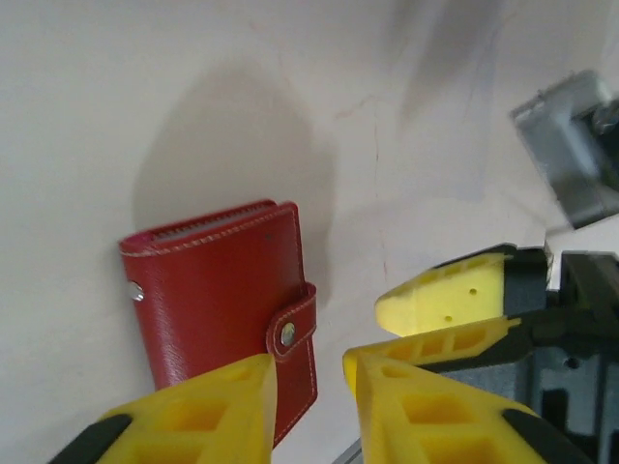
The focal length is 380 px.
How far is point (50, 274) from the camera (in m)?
0.12
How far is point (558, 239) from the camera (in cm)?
60.9
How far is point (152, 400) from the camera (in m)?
0.07
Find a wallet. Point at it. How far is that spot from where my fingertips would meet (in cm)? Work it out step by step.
Where the fingertips would meet: pixel (316, 372), depth: about 9.4 cm
Wallet: pixel (222, 295), depth: about 13.9 cm
Ahead = object depth - fingertip depth = 13.9 - 9.4 = 4.5 cm
Right of the fingertips: about -3.3 cm
Down from the fingertips: about -1.1 cm
Distance = sqrt(ahead^2 + right^2 + down^2) = sqrt(4.5^2 + (-3.3)^2 + (-1.1)^2) = 5.7 cm
